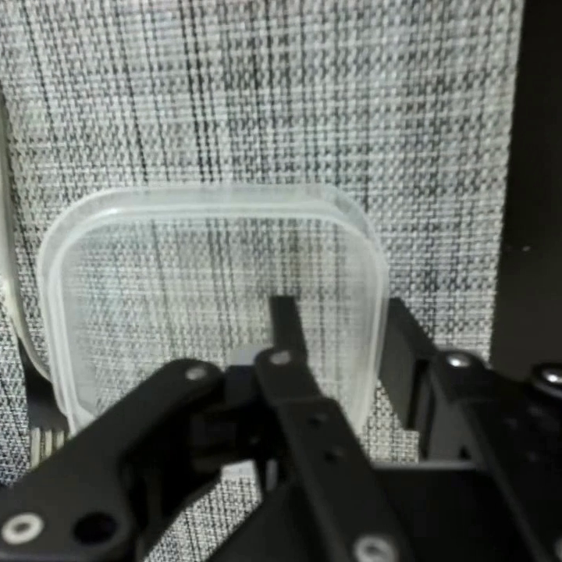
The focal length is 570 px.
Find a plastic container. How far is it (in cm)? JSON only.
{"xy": [168, 260], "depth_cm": 18.8}
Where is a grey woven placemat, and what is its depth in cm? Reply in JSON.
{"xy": [349, 94], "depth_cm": 15.2}
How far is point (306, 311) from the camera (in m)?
0.183
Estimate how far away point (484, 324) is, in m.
0.171
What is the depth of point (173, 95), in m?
0.163
